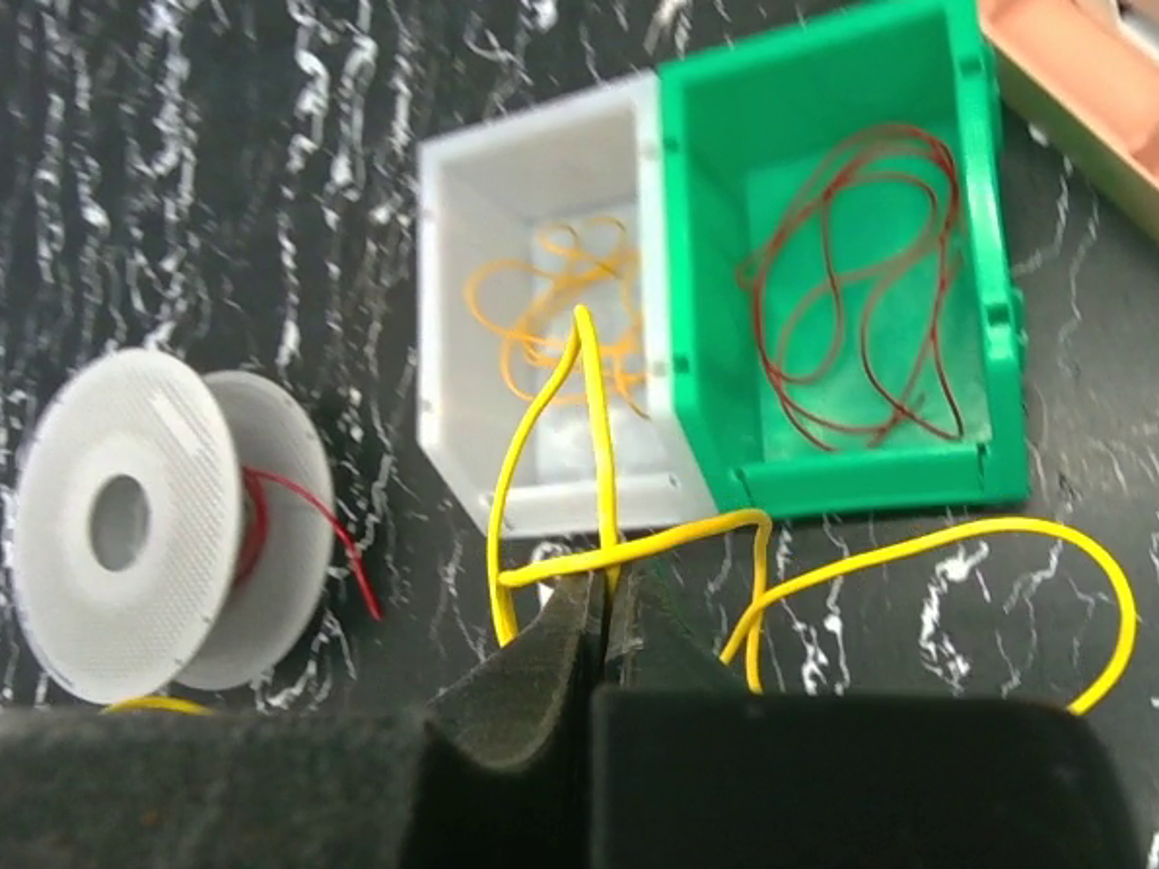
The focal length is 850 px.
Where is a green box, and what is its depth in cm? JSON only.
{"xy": [889, 63], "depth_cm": 32.3}
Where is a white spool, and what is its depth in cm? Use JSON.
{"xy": [139, 617], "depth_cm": 45.4}
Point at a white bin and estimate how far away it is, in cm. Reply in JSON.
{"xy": [562, 164], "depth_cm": 39.0}
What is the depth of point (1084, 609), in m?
0.325
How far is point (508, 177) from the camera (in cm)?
39.8
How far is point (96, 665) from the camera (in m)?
0.463
